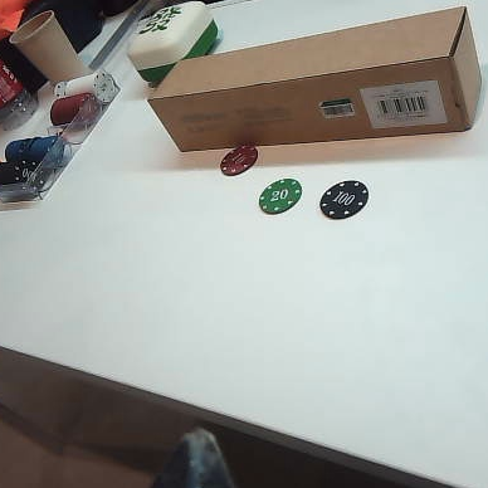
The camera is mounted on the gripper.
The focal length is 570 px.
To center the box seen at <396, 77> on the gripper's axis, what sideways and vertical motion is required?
Right: 10.9 centimetres / down: 5.0 centimetres.

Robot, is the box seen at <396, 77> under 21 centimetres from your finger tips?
No.

